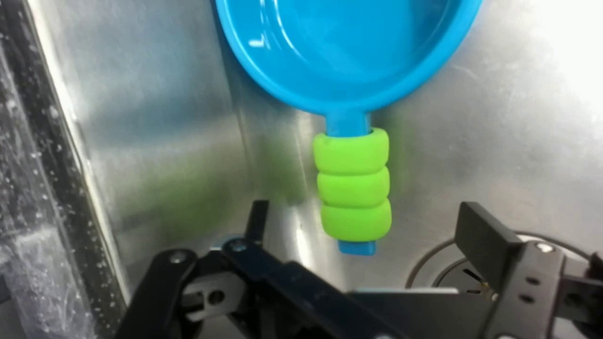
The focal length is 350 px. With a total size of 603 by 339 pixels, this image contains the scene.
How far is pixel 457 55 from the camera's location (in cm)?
17.8

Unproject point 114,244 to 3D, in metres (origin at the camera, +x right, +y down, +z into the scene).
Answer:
(-0.073, 0.028, 0.135)

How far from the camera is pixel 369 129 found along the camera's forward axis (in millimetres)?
166

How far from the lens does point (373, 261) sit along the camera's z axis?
0.232 meters

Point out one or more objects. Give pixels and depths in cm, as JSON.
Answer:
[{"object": "sink", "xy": [509, 141], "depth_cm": 17.9}]

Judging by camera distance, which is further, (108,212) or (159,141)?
(159,141)

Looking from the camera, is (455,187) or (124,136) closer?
(124,136)

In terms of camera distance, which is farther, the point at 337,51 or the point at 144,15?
the point at 337,51

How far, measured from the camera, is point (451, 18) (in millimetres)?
134

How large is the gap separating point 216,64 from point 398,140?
0.112 meters

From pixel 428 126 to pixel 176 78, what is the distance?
135mm

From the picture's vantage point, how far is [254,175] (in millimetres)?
221

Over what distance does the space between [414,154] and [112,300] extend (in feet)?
0.541

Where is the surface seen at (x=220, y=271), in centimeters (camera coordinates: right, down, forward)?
(-2.6, 3.3, 11.2)

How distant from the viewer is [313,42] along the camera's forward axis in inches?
7.74

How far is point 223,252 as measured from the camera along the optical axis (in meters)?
0.112

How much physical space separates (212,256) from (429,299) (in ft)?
0.228

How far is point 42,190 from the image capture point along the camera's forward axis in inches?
4.51
